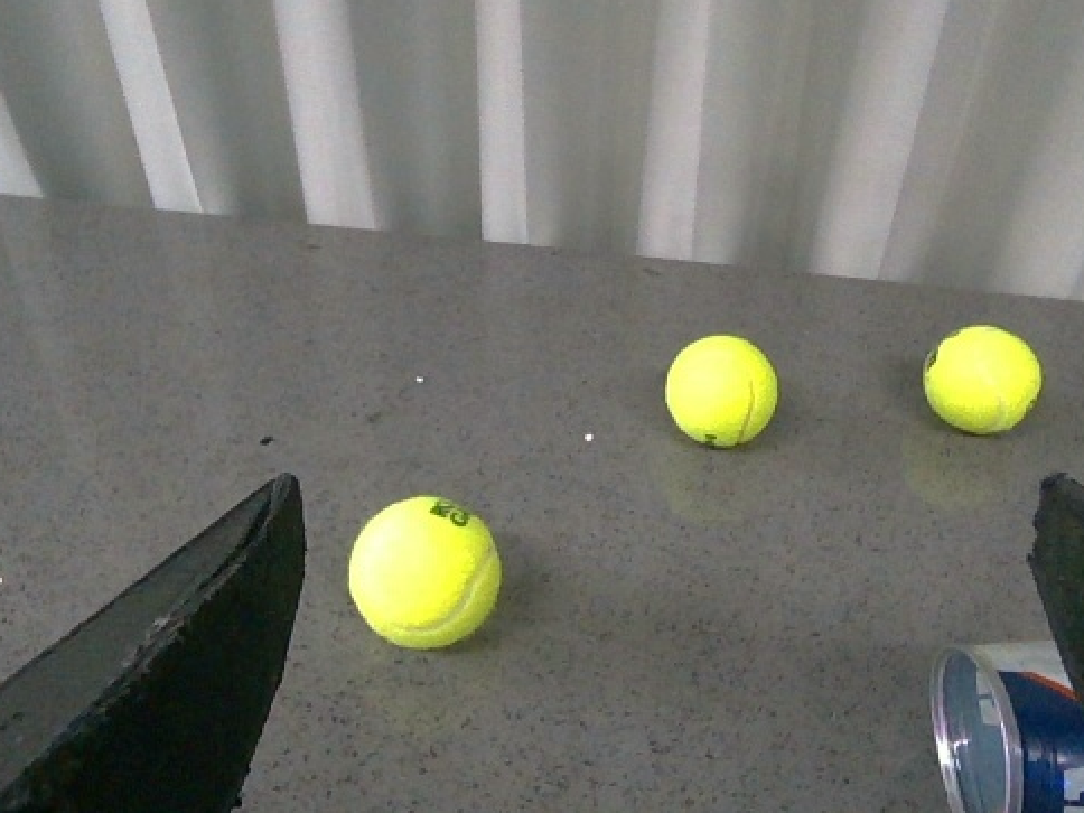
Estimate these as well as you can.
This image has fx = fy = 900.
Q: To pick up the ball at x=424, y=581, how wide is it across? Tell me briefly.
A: 6.5 centimetres wide.
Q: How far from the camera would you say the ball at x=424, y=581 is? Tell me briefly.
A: Looks like 37.7 centimetres.
